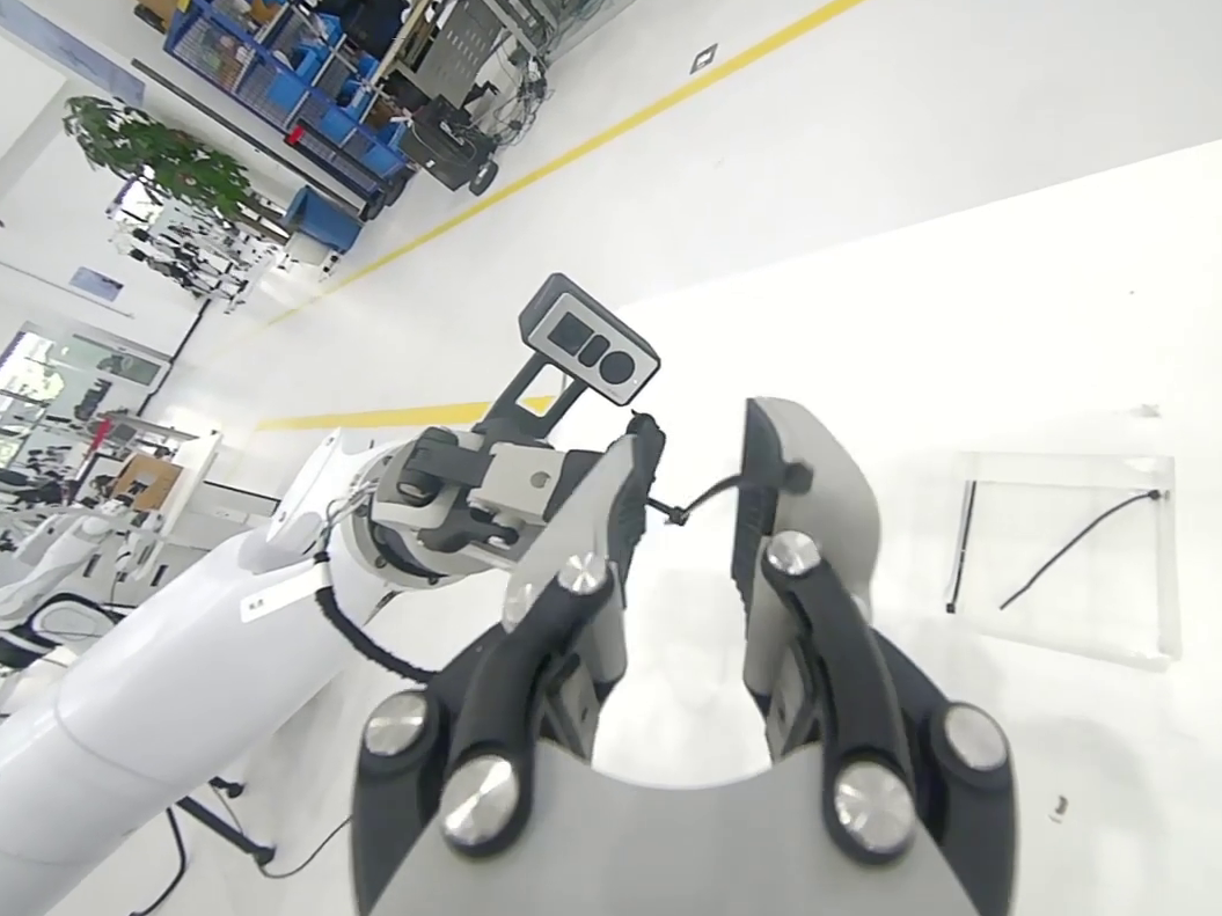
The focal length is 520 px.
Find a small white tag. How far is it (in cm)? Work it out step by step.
Position in the image: (269, 601)
Endpoints: (241, 612), (320, 577)
Size in pixels = sqrt((320 - 241)^2 + (612 - 577)^2) = 86 px
Real size: about 3.4 cm
Depth = focal length * real size / size in pixels = 520 * 3.4 / 86 = 20.6 cm
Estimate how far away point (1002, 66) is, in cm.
134.8
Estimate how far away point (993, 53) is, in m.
1.38
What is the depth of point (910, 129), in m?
1.44
